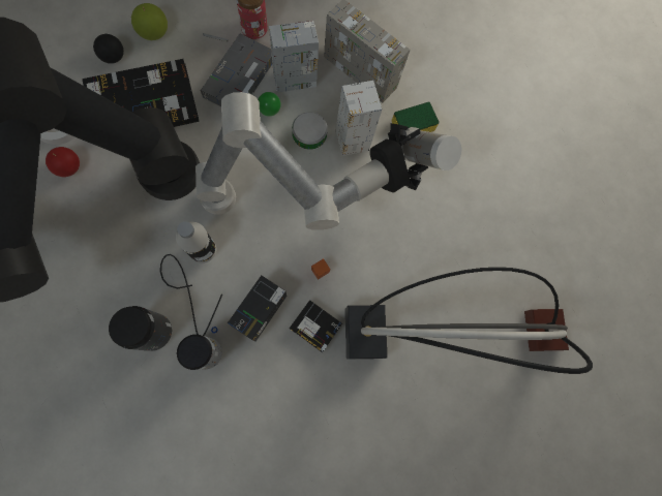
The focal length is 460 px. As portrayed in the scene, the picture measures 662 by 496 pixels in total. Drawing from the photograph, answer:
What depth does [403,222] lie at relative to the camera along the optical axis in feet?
3.55

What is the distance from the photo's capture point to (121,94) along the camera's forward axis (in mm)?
1097

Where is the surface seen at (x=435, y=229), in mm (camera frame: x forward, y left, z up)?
(1083, -248, 43)

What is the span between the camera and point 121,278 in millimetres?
1009

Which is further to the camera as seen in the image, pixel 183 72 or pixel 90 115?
pixel 183 72

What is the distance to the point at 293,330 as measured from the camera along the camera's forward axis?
3.211 feet

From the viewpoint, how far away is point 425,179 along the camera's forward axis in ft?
3.65

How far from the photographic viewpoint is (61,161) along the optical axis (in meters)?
1.01

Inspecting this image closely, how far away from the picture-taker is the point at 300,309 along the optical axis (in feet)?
3.34

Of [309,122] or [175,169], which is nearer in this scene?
[175,169]

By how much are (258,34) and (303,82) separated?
0.594 ft

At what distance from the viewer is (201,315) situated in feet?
3.28

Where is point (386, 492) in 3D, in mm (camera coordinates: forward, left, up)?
(935, -113, -499)

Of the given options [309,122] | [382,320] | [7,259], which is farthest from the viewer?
[309,122]

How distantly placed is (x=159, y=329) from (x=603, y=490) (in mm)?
974

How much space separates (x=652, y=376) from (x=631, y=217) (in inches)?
14.79

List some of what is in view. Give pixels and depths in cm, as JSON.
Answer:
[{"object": "jar", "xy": [140, 329], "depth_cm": 84.4}, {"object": "box", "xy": [316, 326], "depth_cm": 98.4}, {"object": "can", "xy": [309, 130], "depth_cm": 108.8}, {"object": "ball", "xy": [269, 103], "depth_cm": 107.9}]

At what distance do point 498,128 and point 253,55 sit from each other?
2.093 feet
